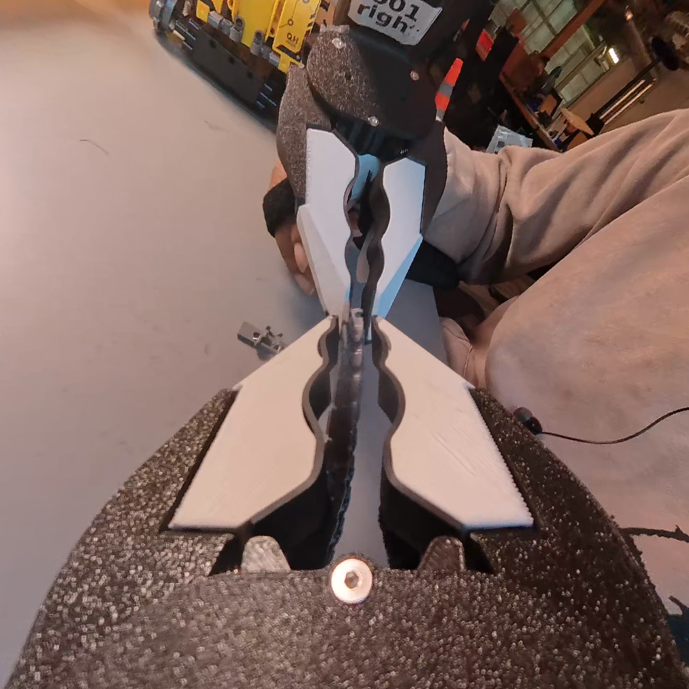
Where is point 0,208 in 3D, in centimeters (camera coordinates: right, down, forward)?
(-15.2, -6.0, 16.9)

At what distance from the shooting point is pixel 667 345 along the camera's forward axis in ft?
0.70

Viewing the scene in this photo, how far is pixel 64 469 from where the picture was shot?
0.13 metres

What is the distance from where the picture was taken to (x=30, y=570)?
116 millimetres

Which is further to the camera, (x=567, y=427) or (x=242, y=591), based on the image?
(x=567, y=427)

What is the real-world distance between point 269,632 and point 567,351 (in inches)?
11.10

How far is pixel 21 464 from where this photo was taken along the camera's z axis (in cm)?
12.8

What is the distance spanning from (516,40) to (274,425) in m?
3.86

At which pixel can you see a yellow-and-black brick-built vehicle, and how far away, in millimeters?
(242, 15), 303 millimeters

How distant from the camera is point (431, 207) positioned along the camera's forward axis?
0.19 m

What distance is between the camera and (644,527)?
0.605ft

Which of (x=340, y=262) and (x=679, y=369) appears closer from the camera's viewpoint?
(x=340, y=262)

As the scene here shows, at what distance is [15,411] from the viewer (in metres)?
0.14

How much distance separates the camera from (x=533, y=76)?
3.45 metres

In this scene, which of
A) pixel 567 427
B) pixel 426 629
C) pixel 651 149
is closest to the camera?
pixel 426 629

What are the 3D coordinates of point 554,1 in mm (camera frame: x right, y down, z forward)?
(2796, -4498, 4678)

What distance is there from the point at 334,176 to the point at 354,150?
2.0cm

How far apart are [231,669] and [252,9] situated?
40.6 centimetres
